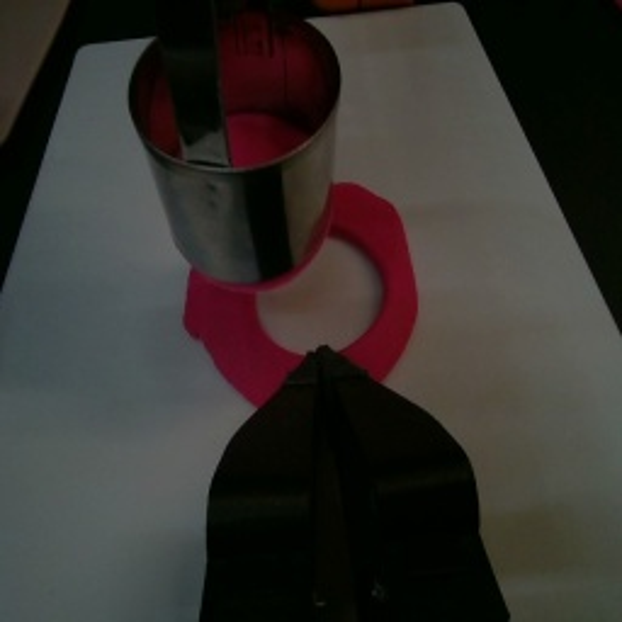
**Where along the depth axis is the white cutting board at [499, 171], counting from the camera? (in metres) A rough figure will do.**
roughly 0.21 metres

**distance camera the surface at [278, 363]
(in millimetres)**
roughly 155 millimetres

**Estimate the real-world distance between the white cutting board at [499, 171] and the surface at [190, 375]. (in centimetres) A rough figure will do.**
roughly 18 centimetres

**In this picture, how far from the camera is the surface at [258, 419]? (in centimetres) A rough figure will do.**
roughly 10 centimetres

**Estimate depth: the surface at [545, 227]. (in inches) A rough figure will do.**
roughly 8 inches

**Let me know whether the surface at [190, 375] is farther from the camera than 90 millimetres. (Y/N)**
Y

